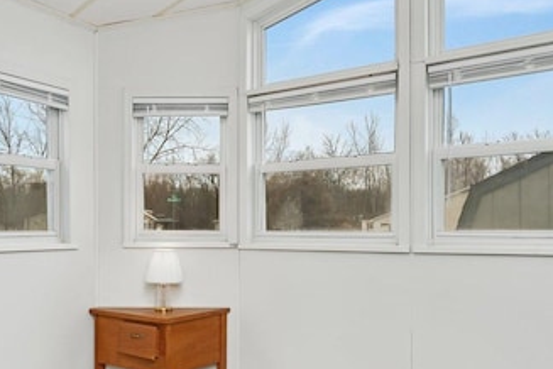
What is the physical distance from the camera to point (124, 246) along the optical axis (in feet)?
10.4

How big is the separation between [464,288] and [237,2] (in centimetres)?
209

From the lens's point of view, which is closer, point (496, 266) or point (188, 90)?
point (496, 266)

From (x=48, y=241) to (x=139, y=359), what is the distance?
882 millimetres

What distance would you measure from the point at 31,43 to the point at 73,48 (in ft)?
0.99

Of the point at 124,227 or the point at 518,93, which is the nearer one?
the point at 518,93

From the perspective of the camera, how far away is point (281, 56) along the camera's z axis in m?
3.34

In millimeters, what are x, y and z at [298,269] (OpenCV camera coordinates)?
(115, 493, 3028)

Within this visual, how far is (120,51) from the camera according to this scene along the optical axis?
3.29 metres

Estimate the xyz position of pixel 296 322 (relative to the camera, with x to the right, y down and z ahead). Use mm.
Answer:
(108, 794, 3008)

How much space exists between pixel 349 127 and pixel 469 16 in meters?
0.78

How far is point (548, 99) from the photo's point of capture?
2615 millimetres

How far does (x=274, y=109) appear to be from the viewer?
3312 mm

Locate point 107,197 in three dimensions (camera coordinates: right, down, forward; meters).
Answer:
(-1.07, 0.08, 3.22)

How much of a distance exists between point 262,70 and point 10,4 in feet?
4.85

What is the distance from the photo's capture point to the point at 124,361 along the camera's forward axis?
290 centimetres

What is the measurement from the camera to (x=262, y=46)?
11.2ft

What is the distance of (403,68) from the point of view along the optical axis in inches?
112

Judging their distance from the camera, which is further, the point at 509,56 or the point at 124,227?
the point at 124,227

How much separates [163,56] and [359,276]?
178 centimetres

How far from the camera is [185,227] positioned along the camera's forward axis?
3332 mm
